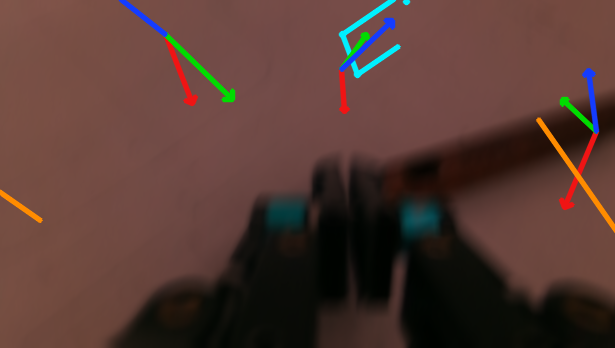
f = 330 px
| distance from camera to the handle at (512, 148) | 115 millimetres |
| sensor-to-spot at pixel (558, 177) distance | 129 millimetres |
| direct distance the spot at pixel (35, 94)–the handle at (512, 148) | 185 millimetres |
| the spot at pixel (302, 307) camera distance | 49 millimetres |
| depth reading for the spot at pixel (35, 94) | 132 millimetres |
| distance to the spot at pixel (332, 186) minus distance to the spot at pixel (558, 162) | -52 millimetres |
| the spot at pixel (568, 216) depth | 120 millimetres |
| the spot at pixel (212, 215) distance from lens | 111 millimetres |
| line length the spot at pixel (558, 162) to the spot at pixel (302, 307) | 136 millimetres |
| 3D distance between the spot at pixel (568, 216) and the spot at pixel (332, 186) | 100 millimetres |
